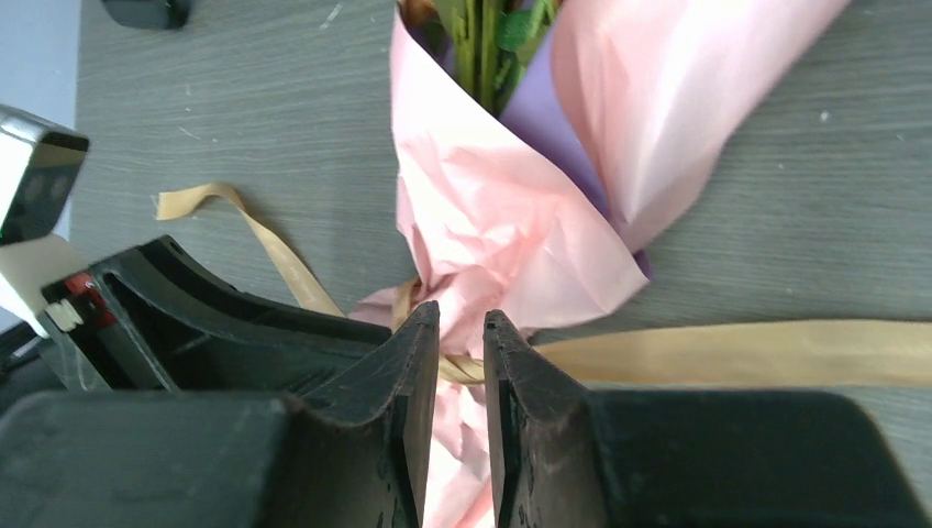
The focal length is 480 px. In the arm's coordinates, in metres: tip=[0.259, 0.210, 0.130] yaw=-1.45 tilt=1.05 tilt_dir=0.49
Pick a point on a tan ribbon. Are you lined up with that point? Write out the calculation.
Tan ribbon: at (797, 352)
Spot straight below the gripper: (527, 314)
Offset right in the picture ≈ 0.092 m
Offset up in the picture ≈ -0.016 m
Picture right, in the arm's axes = (cos(yaw), sin(yaw)) = (cos(-1.45), sin(-1.45)) = (0.121, -0.993)
Picture up, in the arm's axes = (-sin(yaw), cos(yaw)) = (0.993, 0.121)
Move = offset right · picture right + offset up · picture up = 0.092 · (0.121, -0.993) + (-0.016) · (0.993, 0.121) = (-0.005, -0.093) m
Goal = tip + move = (0.259, 0.210) + (-0.005, -0.093) = (0.254, 0.117) m
Distance to move = √((-0.005)² + (-0.093)²) = 0.093 m
Lined up (within 0.02 m)? 0.093 ≥ 0.02, so no
